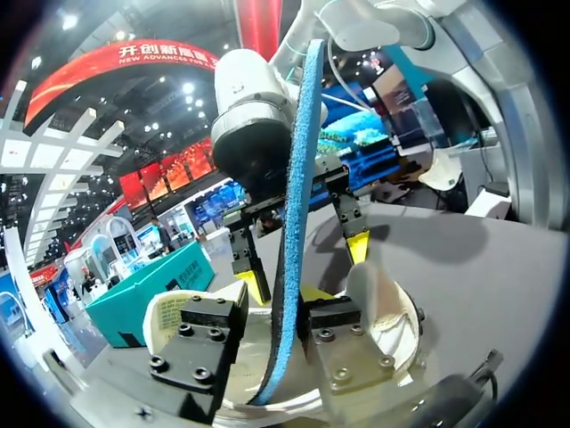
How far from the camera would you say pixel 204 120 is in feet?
19.81

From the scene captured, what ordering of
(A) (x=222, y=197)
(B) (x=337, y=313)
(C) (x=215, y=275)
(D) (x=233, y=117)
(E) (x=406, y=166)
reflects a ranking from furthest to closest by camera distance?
(A) (x=222, y=197)
(E) (x=406, y=166)
(C) (x=215, y=275)
(D) (x=233, y=117)
(B) (x=337, y=313)

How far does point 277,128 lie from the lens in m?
0.13

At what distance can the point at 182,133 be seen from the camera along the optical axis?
6071 mm

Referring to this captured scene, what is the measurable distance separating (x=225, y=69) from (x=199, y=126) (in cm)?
728.5

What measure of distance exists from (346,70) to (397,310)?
24.335 feet

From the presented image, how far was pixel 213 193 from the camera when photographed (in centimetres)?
623.3

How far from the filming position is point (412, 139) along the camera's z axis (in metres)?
3.73

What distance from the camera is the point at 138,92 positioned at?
3.33 metres

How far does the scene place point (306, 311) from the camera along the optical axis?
0.263 ft

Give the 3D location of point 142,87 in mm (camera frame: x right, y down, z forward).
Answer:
(-3699, -3405, 3284)

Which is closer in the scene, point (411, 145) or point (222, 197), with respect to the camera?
point (411, 145)

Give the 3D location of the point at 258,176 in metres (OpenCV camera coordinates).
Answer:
(-0.016, -0.030, 0.160)

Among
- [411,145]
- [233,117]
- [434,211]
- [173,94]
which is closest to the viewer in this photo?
[233,117]

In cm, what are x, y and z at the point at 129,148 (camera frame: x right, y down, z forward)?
(-549.8, -237.8, 512.5)

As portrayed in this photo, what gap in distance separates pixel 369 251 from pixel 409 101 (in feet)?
17.24

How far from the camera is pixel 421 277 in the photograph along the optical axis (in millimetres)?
185

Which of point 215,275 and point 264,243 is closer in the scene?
point 215,275

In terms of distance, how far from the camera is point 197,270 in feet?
1.70

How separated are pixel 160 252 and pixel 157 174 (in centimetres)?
305.9

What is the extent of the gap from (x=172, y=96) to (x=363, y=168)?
558.1 cm

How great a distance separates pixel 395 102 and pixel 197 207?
7013 millimetres
